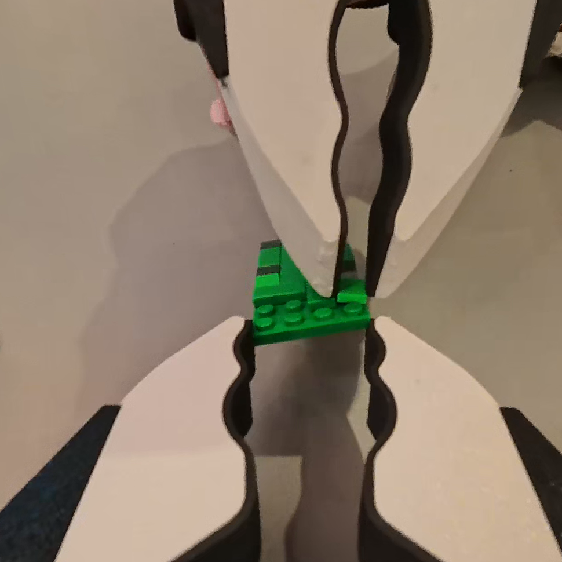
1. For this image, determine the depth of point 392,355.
10.7 centimeters.
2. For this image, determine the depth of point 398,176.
11.0 centimeters.
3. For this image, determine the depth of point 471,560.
5.8 centimeters.
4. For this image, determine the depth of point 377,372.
10.0 centimeters.
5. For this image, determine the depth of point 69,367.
16.7 centimeters.
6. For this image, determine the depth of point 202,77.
27.1 centimeters.
